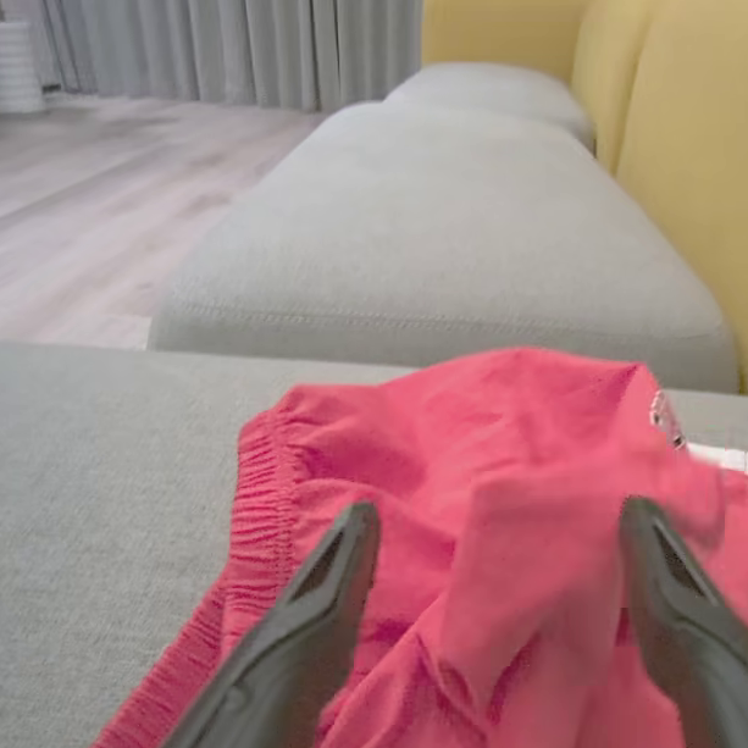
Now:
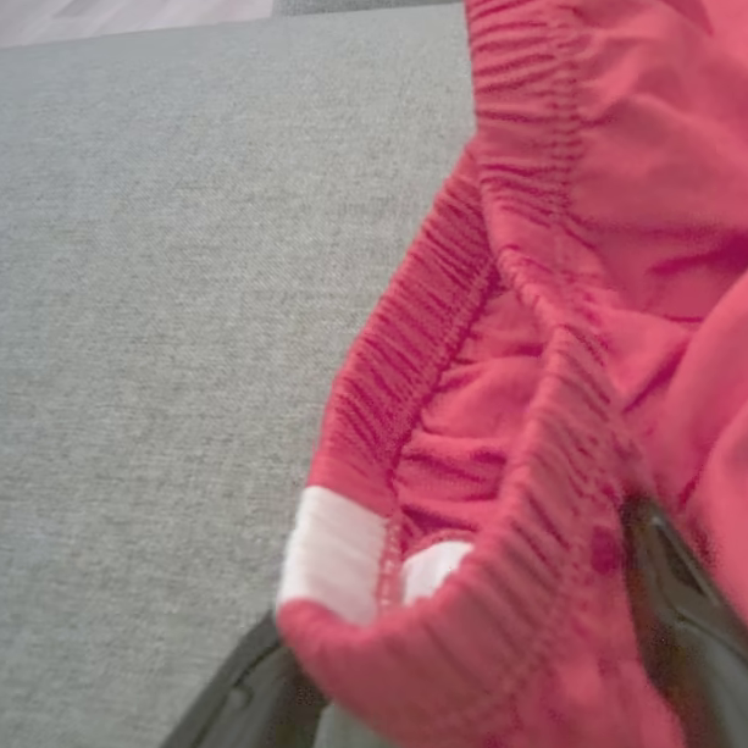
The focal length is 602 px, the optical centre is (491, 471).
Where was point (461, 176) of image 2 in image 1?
[221, 584]
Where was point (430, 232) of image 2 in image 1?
[202, 613]
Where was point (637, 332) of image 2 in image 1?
hidden
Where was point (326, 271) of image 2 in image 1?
[133, 617]
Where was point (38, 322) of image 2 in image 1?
out of view
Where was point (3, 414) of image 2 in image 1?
out of view
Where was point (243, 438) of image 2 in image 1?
out of view
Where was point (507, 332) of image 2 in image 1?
hidden
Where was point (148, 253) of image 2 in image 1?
out of view
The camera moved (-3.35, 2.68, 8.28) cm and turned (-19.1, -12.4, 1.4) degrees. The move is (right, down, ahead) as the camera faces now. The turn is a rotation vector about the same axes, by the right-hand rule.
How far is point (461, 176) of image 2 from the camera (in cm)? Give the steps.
Same point in image 1: (221, 584)
Lens distortion: small
Corrected for the turn = (221, 584) rotated by (19.1, 12.4, -1.4) degrees = (368, 384)
Shift in y = 384 - 176 = 208 px
Pixels from centre = 384 - 471 = -87 px
Depth = (focal length * move down - pixels from centre * move ahead) / shift = (602 * 2.68 - (-87) * 8.28) / 208 = (1613.36 - (-720.36)) / 208 = 2333.72 / 208 = 11.2 cm
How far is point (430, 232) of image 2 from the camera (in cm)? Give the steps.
Same point in image 1: (202, 613)
Lens distortion: small
Corrected for the turn = (202, 613) rotated by (19.1, 12.4, -1.4) degrees = (355, 411)
Shift in y = 411 - 232 = 179 px
Pixels from centre = 411 - 471 = -60 px
Depth = (focal length * move down - pixels from centre * move ahead) / shift = (602 * 2.68 - (-60) * 8.28) / 179 = (1613.36 - (-496.8)) / 179 = 2110.16 / 179 = 11.8 cm
